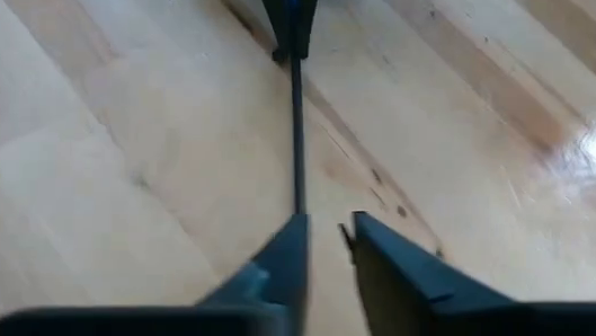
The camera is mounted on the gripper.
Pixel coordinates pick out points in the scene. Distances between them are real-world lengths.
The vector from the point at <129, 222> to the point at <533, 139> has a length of 22.2 centimeters.
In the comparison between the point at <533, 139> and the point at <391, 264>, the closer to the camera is the point at <391, 264>.
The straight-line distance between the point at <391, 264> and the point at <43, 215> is 14.5 centimeters.
